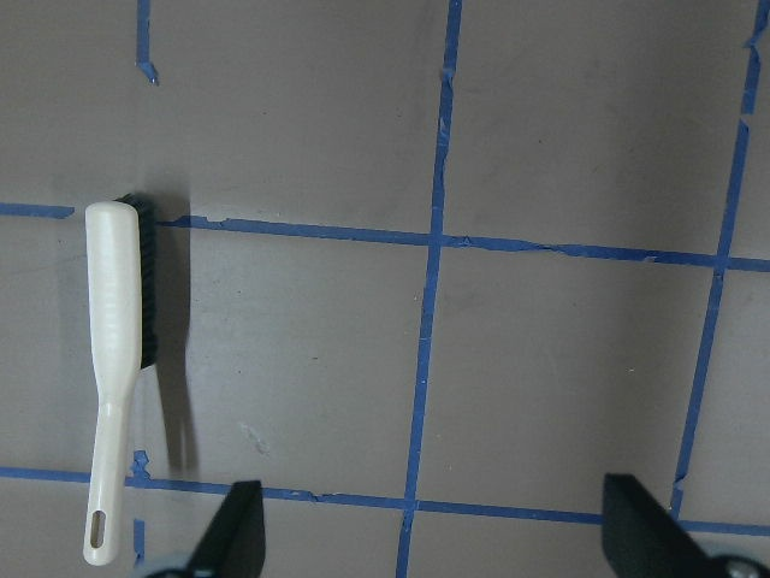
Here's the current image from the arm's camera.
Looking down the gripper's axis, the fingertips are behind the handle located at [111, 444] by 0.258 m.
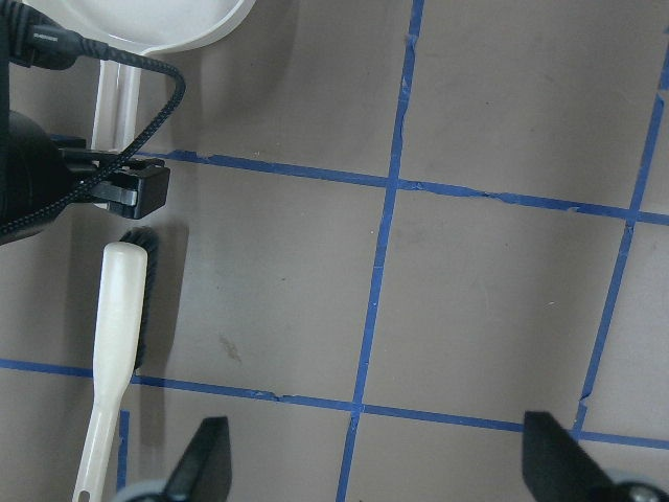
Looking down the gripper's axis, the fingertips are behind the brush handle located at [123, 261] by 0.272 m.
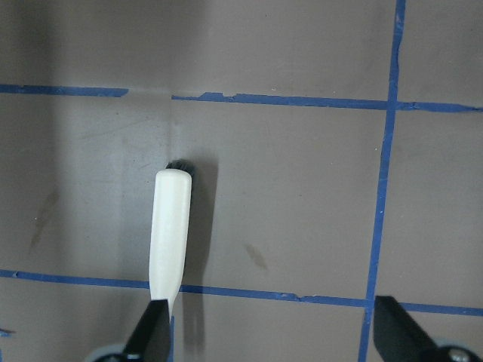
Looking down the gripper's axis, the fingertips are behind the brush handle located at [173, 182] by 0.207 m.
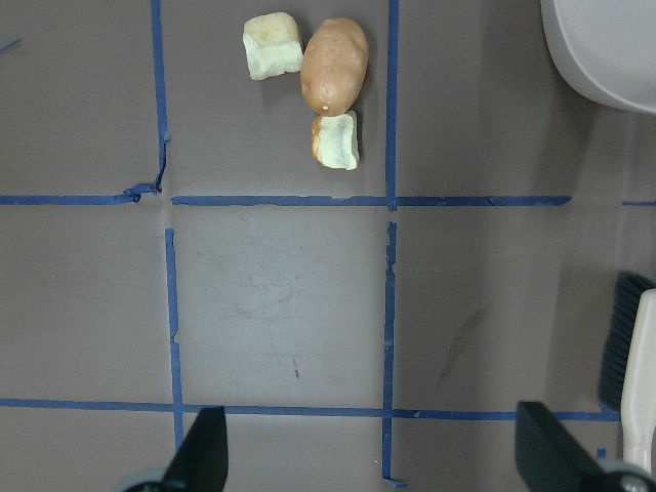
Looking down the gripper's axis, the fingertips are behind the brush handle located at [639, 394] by 0.288 m.
